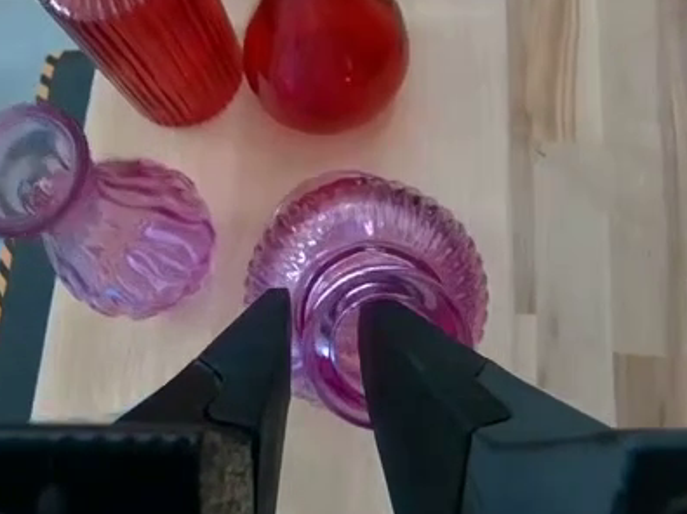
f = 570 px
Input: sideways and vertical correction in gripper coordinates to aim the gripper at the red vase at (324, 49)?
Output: Right: 0.5 centimeters / up: 4.3 centimeters
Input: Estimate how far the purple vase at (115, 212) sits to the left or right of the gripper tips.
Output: Left: 6.2 centimeters
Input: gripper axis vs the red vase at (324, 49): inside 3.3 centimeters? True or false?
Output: False
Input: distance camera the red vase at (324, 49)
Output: 20.0 centimeters
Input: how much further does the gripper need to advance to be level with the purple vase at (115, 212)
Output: 7.0 centimeters
